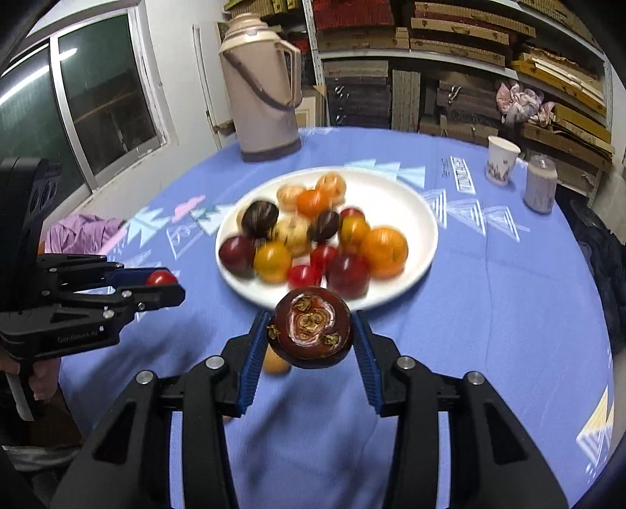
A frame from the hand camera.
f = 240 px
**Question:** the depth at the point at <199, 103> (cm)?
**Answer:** about 121.0cm

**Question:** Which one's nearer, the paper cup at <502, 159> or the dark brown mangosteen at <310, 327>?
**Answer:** the dark brown mangosteen

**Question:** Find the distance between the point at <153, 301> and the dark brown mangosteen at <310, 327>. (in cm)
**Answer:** about 10.9cm

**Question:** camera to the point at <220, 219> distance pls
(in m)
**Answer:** about 0.371m

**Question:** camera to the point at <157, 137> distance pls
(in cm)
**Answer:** about 114.7cm

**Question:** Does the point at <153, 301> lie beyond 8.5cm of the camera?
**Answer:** yes

